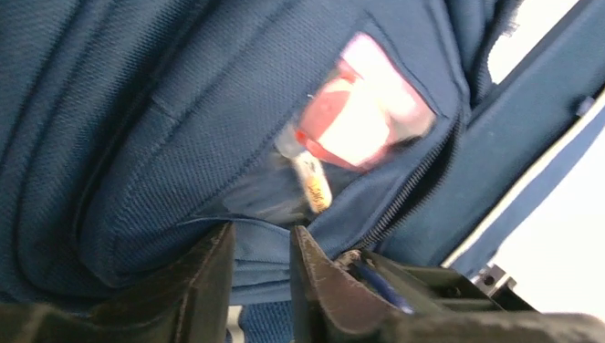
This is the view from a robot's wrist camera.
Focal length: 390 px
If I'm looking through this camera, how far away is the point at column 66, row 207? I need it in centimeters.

~9.7 cm.

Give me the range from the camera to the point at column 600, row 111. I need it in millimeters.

~298 mm.

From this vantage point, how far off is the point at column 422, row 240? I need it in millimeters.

~271 mm.

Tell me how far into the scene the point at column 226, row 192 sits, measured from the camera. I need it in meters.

~0.125 m.

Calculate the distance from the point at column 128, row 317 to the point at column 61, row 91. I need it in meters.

~0.050 m.

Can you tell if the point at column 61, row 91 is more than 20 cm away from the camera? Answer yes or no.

No.

